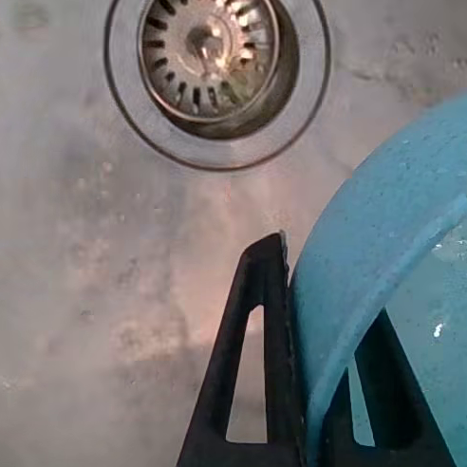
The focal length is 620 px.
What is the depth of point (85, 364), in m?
0.342
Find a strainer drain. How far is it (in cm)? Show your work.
Position in the image: (212, 28)
Edges: (142, 42), (277, 48)
Apparent size = √((277 - 142)² + (48 - 42)²) = 135 px
Actual size ≈ 7.5 cm
Distance from the camera = focal length · actual size / apparent size = 620 · 7.5 / 135 = 34.4 cm
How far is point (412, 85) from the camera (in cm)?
36.1
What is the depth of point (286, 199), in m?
0.356
